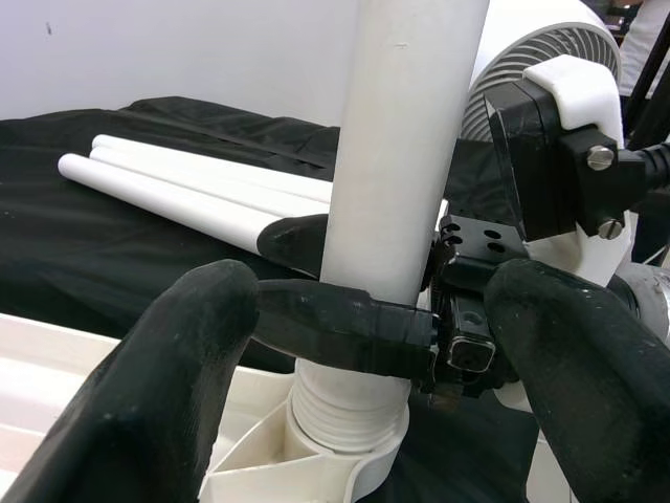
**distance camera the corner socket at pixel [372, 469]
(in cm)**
18.1 centimetres

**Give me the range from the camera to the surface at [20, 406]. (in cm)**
22.1 centimetres

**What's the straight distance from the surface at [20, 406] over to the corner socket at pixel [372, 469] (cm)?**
18.6 centimetres

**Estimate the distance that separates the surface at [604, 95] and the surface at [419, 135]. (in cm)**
4.9 centimetres

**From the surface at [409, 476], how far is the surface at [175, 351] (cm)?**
18.5 centimetres

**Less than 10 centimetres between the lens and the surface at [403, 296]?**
no

